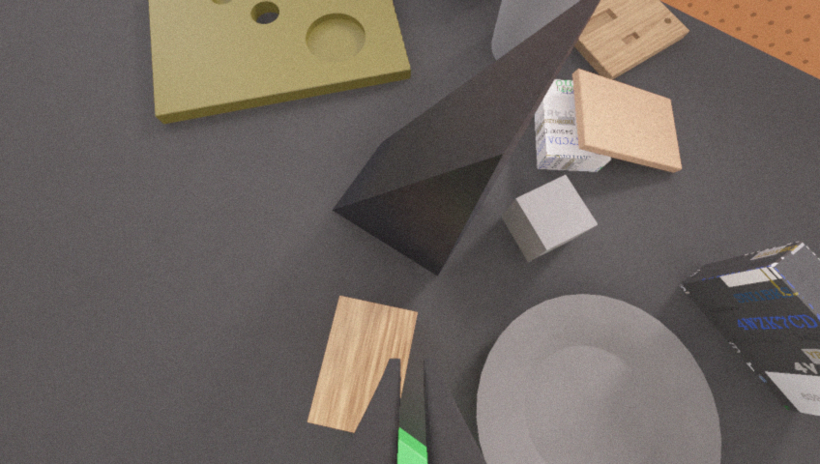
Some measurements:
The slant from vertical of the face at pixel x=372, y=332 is 90 deg.
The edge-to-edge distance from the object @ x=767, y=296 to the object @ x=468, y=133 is 5.6 in.
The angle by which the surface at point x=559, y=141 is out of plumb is 90 deg.
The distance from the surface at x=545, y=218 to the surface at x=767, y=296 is 4.7 in.
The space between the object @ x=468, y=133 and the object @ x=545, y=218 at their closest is 0.6 in.
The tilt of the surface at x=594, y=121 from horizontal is 19 deg.
